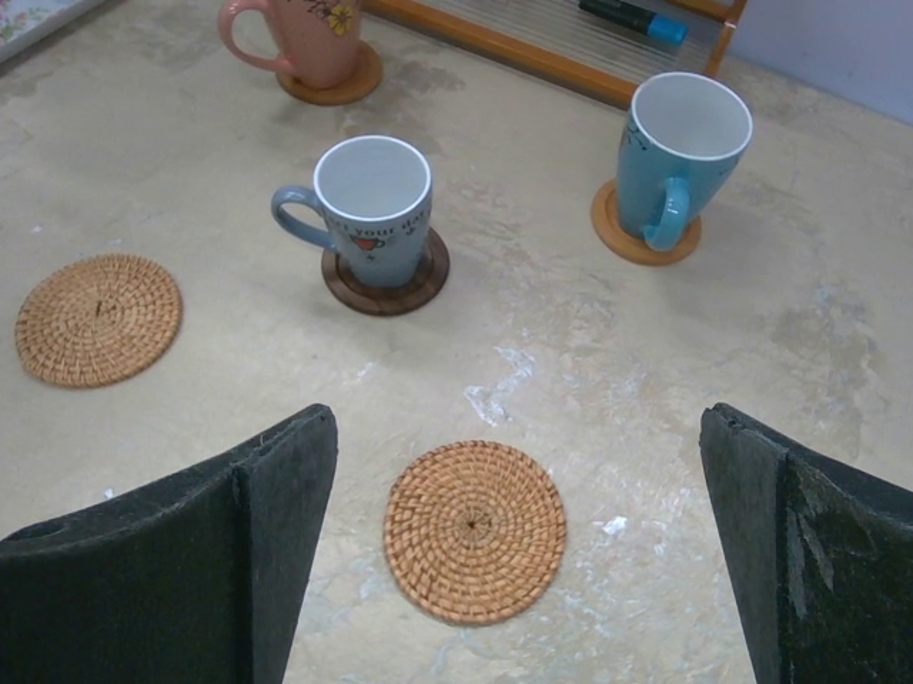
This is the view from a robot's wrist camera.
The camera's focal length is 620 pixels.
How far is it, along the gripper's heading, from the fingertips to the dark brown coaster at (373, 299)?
21.3 cm forward.
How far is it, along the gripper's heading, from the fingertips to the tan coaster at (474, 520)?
6.9 cm forward.
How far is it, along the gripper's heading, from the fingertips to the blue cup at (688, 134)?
31.6 cm forward.
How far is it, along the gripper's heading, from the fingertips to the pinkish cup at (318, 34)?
39.7 cm forward.
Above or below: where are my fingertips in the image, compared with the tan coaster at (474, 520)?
Above.
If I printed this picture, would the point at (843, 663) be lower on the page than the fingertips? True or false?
True.
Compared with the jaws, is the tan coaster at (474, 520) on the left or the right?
Left!
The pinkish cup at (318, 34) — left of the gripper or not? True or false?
True.
